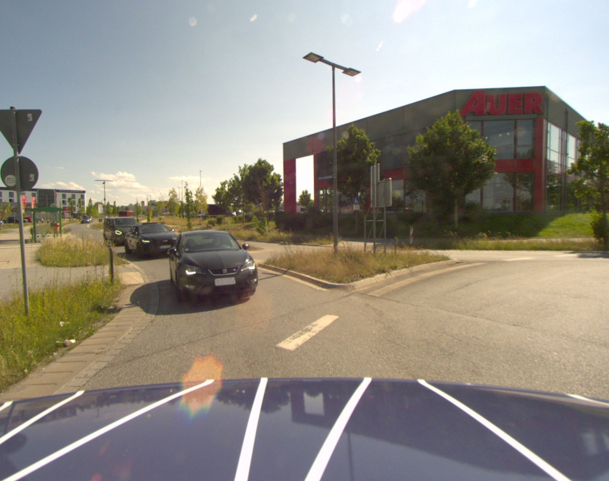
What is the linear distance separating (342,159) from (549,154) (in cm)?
1777

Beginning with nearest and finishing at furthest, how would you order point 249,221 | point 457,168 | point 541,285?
point 541,285 < point 457,168 < point 249,221

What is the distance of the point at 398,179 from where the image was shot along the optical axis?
31.9 meters

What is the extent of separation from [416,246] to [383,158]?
17.9 metres

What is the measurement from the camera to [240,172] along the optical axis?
39.7 metres

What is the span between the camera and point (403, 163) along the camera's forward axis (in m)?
31.4

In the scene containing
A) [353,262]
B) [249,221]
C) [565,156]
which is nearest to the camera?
[353,262]

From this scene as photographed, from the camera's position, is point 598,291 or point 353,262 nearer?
point 598,291

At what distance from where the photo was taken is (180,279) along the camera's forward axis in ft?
18.2

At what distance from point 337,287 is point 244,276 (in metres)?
2.29

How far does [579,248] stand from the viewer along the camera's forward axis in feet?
52.8

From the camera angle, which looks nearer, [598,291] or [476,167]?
[598,291]

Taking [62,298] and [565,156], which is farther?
[565,156]

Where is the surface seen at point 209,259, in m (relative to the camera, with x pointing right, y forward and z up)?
(-2.02, 6.18, -0.40)

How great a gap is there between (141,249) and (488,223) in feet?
77.6

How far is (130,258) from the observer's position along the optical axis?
14631 mm

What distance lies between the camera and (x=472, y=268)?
10.7 m

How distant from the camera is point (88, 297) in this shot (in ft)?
19.4

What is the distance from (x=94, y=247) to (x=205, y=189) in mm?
39407

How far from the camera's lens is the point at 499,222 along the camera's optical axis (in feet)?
81.2

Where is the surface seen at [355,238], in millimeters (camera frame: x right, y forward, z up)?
(3730, 24958, 228)

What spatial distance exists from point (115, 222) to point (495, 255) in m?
22.7

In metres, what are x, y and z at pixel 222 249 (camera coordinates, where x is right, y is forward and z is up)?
(-2.18, 7.74, -0.24)
